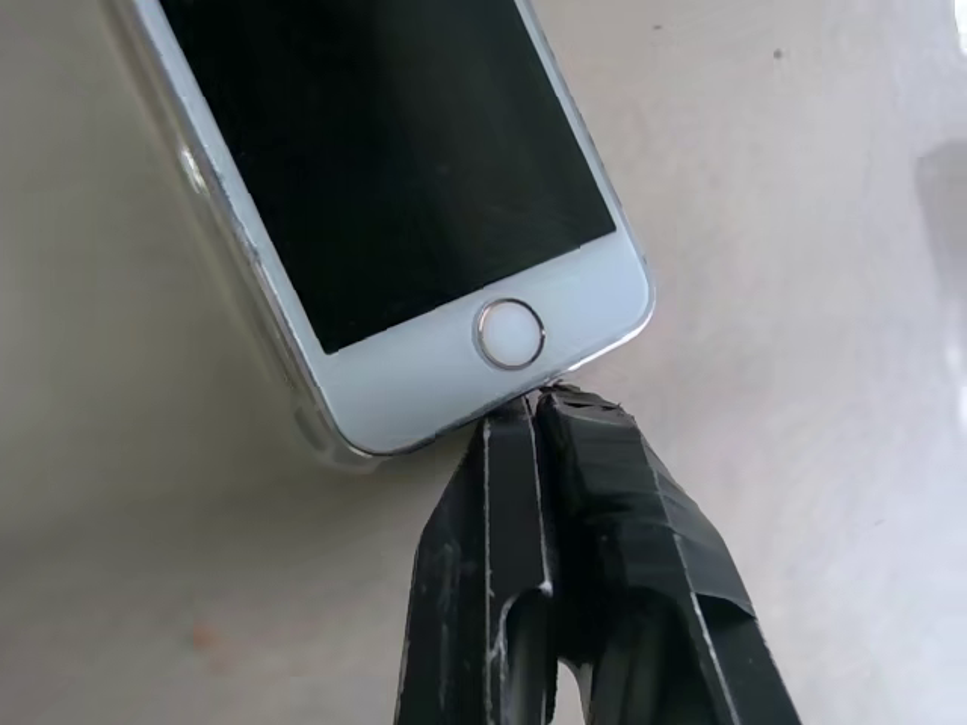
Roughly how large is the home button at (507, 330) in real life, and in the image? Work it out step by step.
Real span: about 1.1 cm
Opposite edges: (493, 302), (525, 367)
Span in pixels = sqrt((525 - 493)^2 + (367 - 302)^2) = 72 px
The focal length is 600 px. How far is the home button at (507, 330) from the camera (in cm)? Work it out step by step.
Depth = focal length * real span / span in pixels = 600 * 1.1 / 72 = 9.2 cm
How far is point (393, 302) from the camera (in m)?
0.084
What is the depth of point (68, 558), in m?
0.074
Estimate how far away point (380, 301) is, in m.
0.084
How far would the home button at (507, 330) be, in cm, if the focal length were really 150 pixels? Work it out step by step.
Depth = focal length * real span / span in pixels = 150 * 1.1 / 72 = 2.3 cm
